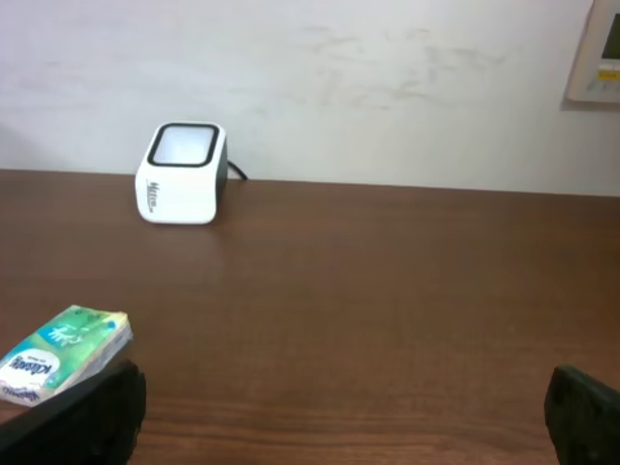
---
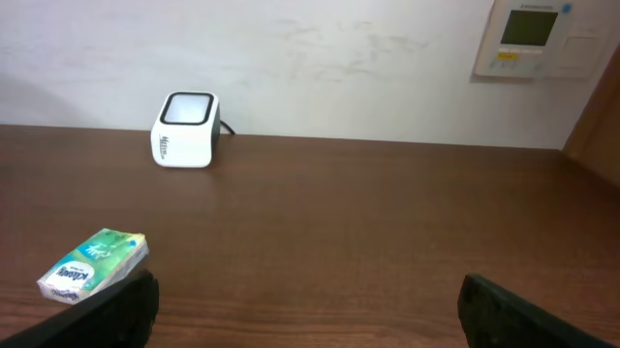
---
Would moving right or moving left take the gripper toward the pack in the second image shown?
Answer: left
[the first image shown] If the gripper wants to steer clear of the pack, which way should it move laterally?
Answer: right
